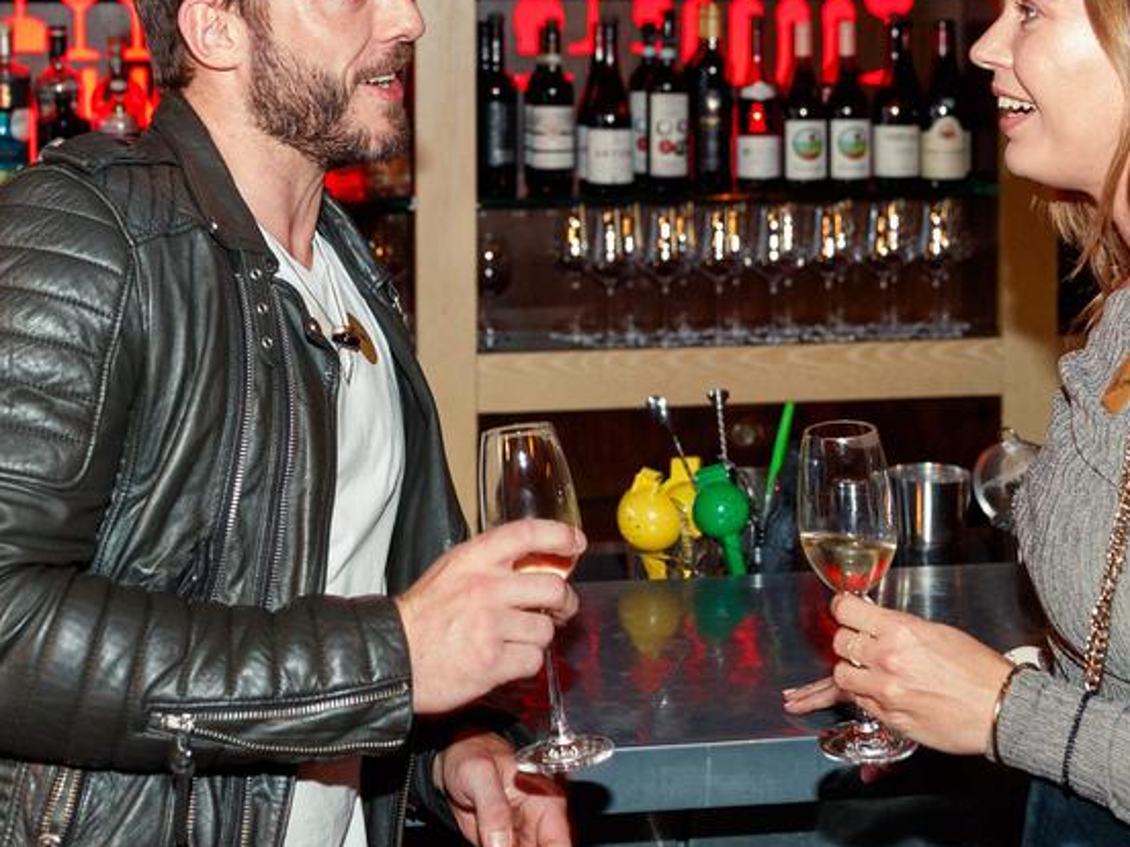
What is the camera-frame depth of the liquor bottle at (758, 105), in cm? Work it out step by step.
Edge pixels: (759, 18), (758, 194)
Physical size across the line of sight ≈ 34.1 cm
Apparent size = √((759 - 758)² + (194 - 18)²) = 176 px
Focal length ≈ 2080 px
Distance = focal length × physical size / apparent size = 2080 × 34.1 / 176 = 403.0 cm
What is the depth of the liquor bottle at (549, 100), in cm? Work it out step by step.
Edge pixels: (549, 20), (548, 203)
Physical size across the line of sight ≈ 33.8 cm
Apparent size = √((549 - 548)² + (203 - 20)²) = 183 px
Distance = focal length × physical size / apparent size = 2080 × 33.8 / 183 = 384.2 cm
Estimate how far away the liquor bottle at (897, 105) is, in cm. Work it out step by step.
Edge pixels: (897, 18), (897, 195)
Physical size across the line of sight ≈ 34.4 cm
Apparent size = 195 - 18 = 177 px
Distance = focal length × physical size / apparent size = 2080 × 34.4 / 177 = 404.2 cm
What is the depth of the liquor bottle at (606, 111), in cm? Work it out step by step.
Edge pixels: (606, 20), (604, 201)
Physical size across the line of sight ≈ 33.5 cm
Apparent size = √((606 - 604)² + (201 - 20)²) = 181 px
Distance = focal length × physical size / apparent size = 2080 × 33.5 / 181 = 385.0 cm
